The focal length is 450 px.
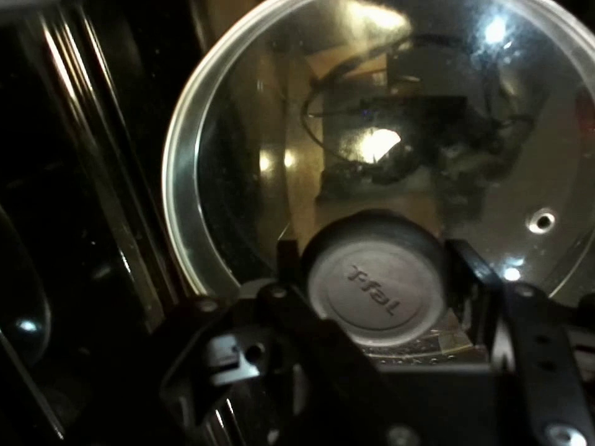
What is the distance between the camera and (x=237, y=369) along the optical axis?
0.116 metres

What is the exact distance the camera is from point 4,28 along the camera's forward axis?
0.667 feet

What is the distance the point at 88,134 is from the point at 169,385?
0.593 ft

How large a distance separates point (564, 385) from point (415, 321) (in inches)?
2.93

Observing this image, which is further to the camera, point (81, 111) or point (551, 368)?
point (81, 111)

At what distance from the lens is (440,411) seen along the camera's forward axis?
0.277 ft

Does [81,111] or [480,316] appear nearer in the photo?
[480,316]

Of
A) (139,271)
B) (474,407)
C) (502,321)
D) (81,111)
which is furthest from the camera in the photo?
(139,271)

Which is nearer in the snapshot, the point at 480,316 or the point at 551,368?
the point at 551,368

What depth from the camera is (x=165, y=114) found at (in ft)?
0.769

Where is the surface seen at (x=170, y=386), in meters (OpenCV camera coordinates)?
(-0.025, 0.032, 0.088)

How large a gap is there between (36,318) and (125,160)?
9.1 centimetres

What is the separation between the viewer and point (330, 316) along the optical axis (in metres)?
0.160

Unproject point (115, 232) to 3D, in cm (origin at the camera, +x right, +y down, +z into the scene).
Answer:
(-10.0, 0.5, 24.9)

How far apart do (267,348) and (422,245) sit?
0.214 feet

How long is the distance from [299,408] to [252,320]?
0.027 meters

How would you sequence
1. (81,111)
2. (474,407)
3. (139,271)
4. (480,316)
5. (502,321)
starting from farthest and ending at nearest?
(139,271) > (81,111) > (480,316) > (502,321) > (474,407)

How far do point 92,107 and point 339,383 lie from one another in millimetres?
202

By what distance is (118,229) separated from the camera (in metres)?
0.249

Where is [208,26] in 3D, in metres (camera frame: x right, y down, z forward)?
(-0.041, -0.092, 0.212)

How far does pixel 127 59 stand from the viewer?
22.4cm

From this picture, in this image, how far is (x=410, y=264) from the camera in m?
0.151

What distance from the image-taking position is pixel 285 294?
123 mm
